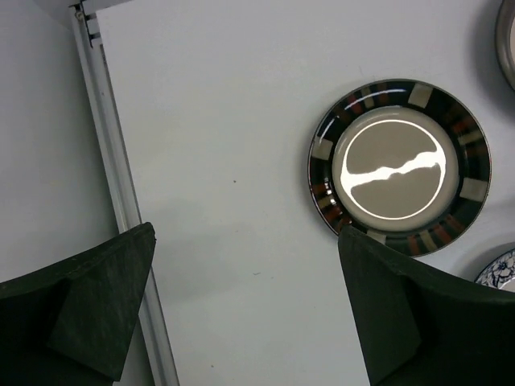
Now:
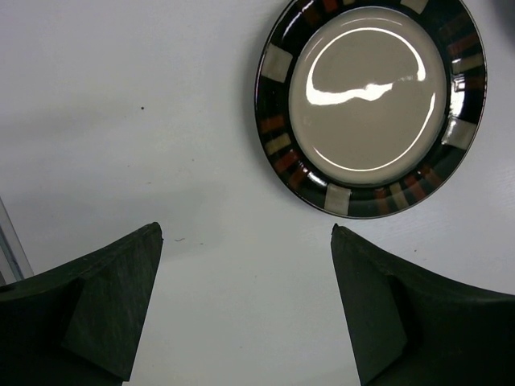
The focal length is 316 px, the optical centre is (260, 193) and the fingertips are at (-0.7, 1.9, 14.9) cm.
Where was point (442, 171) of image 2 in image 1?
[464, 220]
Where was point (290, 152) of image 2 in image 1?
[335, 208]
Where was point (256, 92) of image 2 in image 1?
[308, 167]
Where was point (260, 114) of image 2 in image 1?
[312, 182]
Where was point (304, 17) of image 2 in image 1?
[339, 118]
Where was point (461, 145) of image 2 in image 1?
[477, 198]
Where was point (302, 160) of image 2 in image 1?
[344, 213]
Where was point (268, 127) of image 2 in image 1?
[318, 190]
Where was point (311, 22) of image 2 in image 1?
[344, 120]
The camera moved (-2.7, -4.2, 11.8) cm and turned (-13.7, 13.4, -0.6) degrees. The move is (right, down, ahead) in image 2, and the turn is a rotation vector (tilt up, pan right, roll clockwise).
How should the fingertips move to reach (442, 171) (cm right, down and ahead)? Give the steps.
In image 1: (464, 220)
Lens distortion: small
Corrected for the turn = (464, 220) rotated by (13.7, -13.4, 0.6) degrees = (373, 146)
Parallax in x = 373 − 442 = -69 px
Pixels from centre = 373 − 260 = 113 px
Depth = (focal length × move right − pixels from centre × move ahead) / parallax = (316 × (-2.7) − 113 × 11.8) / (-69) = (-853.2 − 1333.4) / (-69) = -2186.6 / (-69) = 31.7 cm
Right of the camera ≈ 18.5 cm
Down from the camera ≈ -2.2 cm
Offset = (right, down, depth) − fingertips = (18.5, -2.2, 31.7) − (-0.7, 1.9, 14.9) = (19.2, -4.1, 16.8) cm
Is that point where the fingertips would close? no
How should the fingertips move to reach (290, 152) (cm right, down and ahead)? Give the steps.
In image 1: (335, 208)
Lens distortion: small
Corrected for the turn = (335, 208) rotated by (13.7, -13.4, 0.6) degrees = (260, 132)
Parallax in x = 260 − 290 = -30 px
Pixels from centre = 260 − 260 = 0 px
Depth = (focal length × move right − pixels from centre × move ahead) / parallax = (316 × (-2.7) − 0 × 11.8) / (-30) = (-853.2 − 0) / (-30) = -853.2 / (-30) = 28.4 cm
Right of the camera = (x − centre x) × depth / focal length = (290 − 260) × 28.4 / 316 = 2.7 cm
Down from the camera = (y − centre y) × depth / focal length = (152 − 193) × 28.4 / 316 = -3.7 cm
Offset = (right, down, depth) − fingertips = (2.7, -3.7, 28.4) − (-0.7, 1.9, 14.9) = (3.4, -5.6, 13.5) cm
Is that point where the fingertips would close? no
